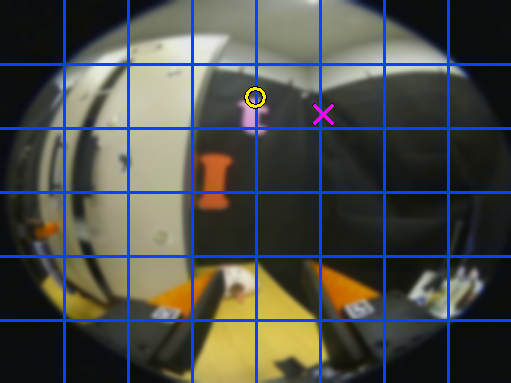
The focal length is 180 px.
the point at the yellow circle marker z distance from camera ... 94 centimeters.
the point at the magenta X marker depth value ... 95 centimeters.
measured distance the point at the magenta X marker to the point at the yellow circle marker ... 46 centimeters.
